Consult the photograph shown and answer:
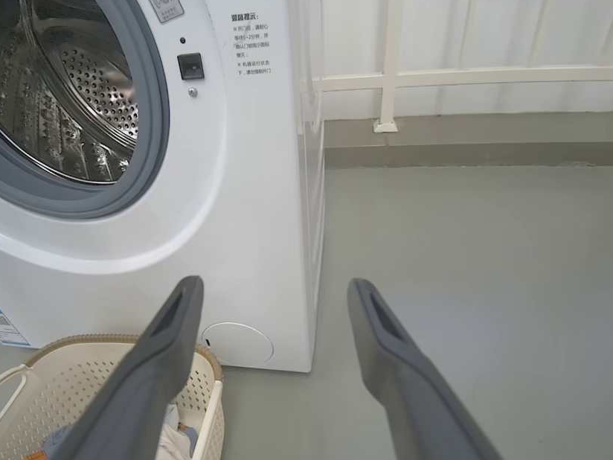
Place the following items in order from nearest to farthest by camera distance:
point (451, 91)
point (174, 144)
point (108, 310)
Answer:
point (174, 144), point (108, 310), point (451, 91)

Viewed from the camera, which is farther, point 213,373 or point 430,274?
point 430,274

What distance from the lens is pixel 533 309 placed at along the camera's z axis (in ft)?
2.14

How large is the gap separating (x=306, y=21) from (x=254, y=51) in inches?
3.41

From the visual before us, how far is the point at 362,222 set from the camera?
2.889 ft

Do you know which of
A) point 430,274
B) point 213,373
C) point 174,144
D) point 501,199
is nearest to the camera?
point 174,144

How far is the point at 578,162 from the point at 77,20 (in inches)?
47.09

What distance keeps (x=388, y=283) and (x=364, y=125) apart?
24.32 inches

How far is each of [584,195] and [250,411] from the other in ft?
2.95

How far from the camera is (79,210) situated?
42.0 centimetres

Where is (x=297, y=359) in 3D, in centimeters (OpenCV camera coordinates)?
(-1.4, 18.0, 51.7)

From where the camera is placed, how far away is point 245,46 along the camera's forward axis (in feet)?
0.94

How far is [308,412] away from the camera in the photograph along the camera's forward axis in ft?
1.69

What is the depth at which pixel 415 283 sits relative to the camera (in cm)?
71.3

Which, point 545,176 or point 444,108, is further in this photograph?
point 444,108

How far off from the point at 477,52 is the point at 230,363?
1008mm

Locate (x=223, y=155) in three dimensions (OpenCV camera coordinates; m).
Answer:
(-0.080, -0.072, 0.350)

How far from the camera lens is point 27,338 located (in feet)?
1.85

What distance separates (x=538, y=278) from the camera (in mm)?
710

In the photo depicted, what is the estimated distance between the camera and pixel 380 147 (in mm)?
1064

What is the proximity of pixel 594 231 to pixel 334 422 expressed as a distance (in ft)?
2.25

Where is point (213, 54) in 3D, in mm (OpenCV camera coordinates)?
(-79, -149, 305)
